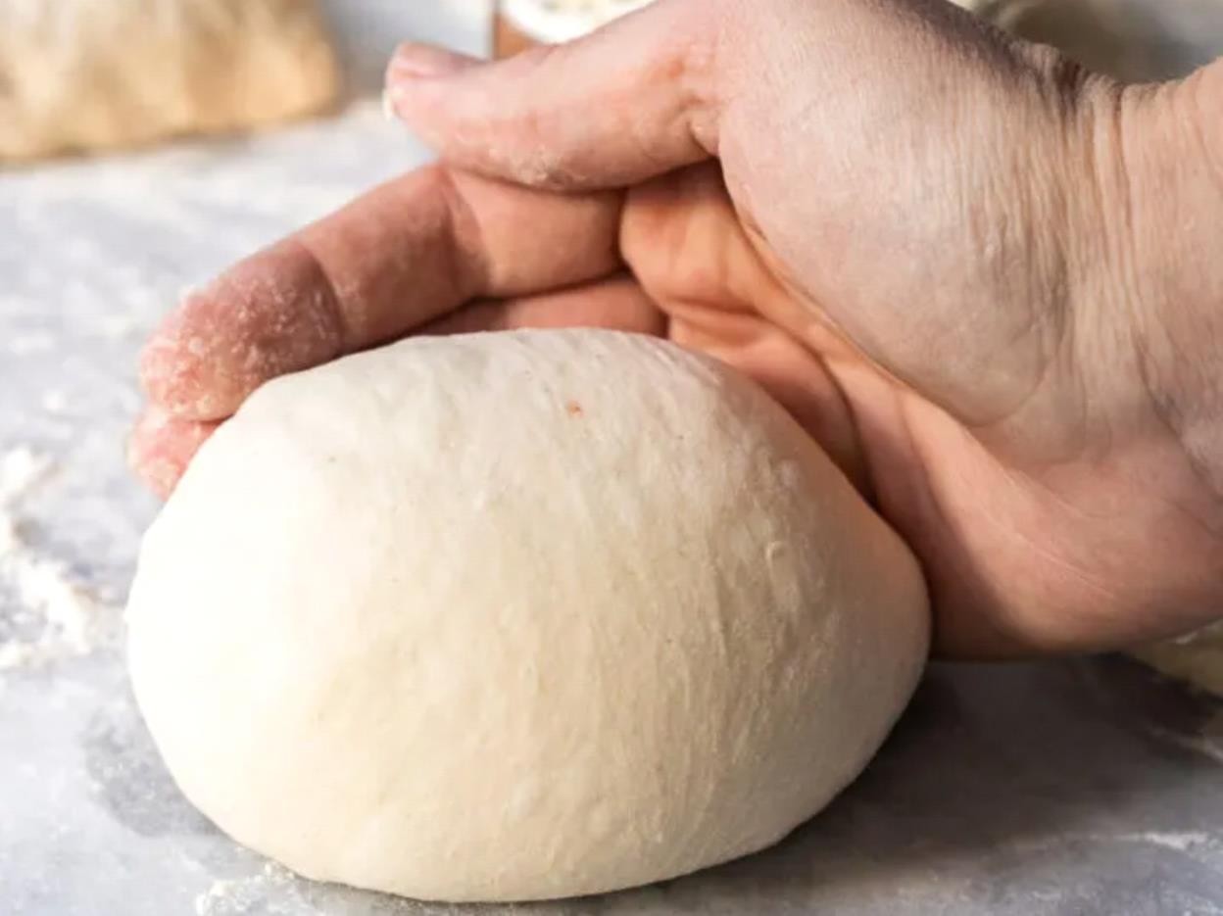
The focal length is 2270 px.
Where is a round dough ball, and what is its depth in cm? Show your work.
Pixel: (520, 618)
Edge pixels: (134, 624), (923, 611)
Span in the image = √((923 - 134)² + (624 - 611)²) = 789 px
Actual span ≈ 12.5 cm
Distance from the camera = focal length × actual span / span in the image = 2270 × 12.5 / 789 = 36.0 cm
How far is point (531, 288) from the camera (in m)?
0.453
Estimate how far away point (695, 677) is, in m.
0.357
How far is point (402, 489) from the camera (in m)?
0.358
